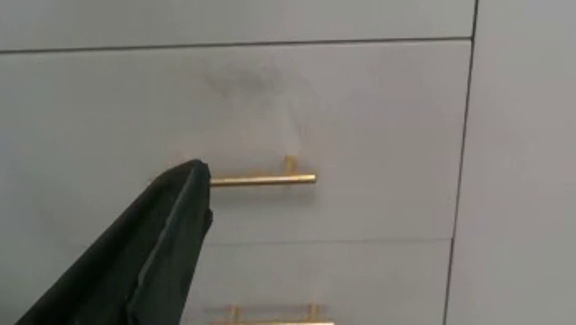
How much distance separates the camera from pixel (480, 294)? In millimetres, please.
Roughly 591 millimetres

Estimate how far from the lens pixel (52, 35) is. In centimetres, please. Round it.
Roughly 44 centimetres

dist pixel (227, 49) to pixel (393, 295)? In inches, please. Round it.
Roughly 14 inches

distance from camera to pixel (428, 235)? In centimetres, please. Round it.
Roughly 54 centimetres

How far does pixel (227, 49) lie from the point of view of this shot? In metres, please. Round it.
Roughly 0.42 metres

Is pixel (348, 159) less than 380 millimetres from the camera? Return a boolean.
False

